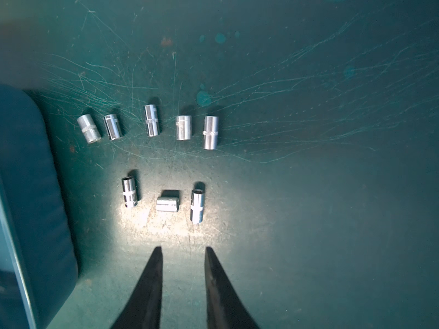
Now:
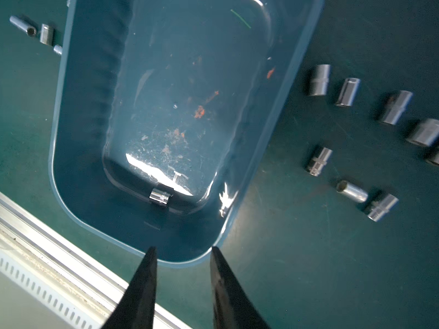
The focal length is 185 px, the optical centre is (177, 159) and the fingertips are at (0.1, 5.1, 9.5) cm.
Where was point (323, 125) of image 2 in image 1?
[120, 157]
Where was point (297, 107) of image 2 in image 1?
[93, 155]
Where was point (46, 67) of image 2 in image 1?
out of view
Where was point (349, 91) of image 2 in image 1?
[110, 126]
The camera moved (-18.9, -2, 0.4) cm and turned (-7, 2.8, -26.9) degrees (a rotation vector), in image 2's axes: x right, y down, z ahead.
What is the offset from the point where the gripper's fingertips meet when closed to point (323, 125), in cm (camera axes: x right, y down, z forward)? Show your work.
Same point in image 1: (120, 157)
Lens distortion: small
Without the rotation = (120, 157) rotated by (7, -2.8, 26.9) degrees = (122, 106)
Parallax in x = 122 - 323 = -201 px
Pixels from centre = 122 - 177 = -55 px
Depth = (focal length * move right - pixels from centre * move ahead) / parallax = (185 * (-18.9) - (-55) * 0.4) / (-201) = (-3496.5 - (-22)) / (-201) = -3474.5 / (-201) = 17.3 cm
Right of the camera: about 13.7 cm
Down from the camera: about -3.0 cm
Offset = (right, down, depth) - fingertips = (13.7, -3.0, 17.3) - (0.1, 5.1, 9.5) = (13.6, -8.1, 7.8) cm
Is that point where the fingertips would close? no
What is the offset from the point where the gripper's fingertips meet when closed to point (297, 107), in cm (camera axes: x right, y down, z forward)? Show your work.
Same point in image 1: (93, 155)
Lens distortion: small
Without the rotation = (93, 155) rotated by (7, -2.8, 26.9) degrees = (97, 91)
Parallax in x = 97 - 297 = -200 px
Pixels from centre = 97 - 177 = -80 px
Depth = (focal length * move right - pixels from centre * move ahead) / parallax = (185 * (-18.9) - (-80) * 0.4) / (-200) = (-3496.5 - (-32)) / (-200) = -3464.5 / (-200) = 17.3 cm
Right of the camera: about 11.2 cm
Down from the camera: about -4.6 cm
Offset = (right, down, depth) - fingertips = (11.2, -4.6, 17.3) - (0.1, 5.1, 9.5) = (11.1, -9.7, 7.8) cm
Is that point where the fingertips would close? no
